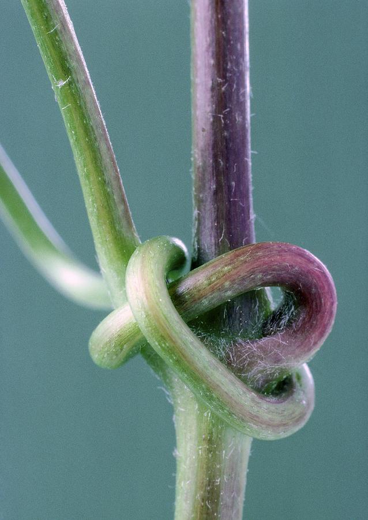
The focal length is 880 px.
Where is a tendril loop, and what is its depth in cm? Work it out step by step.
Location: (248, 356)
Endpoints: (127, 299), (312, 354)
Span in the image = √((312 - 127)² + (354 - 299)²) = 193 px
True span ≈ 1.1 cm
Depth = focal length · true span / span in the image = 880 · 1.1 / 193 = 5.0 cm
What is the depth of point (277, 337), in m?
0.05
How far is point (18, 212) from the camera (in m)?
0.07
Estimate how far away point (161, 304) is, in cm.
4.8
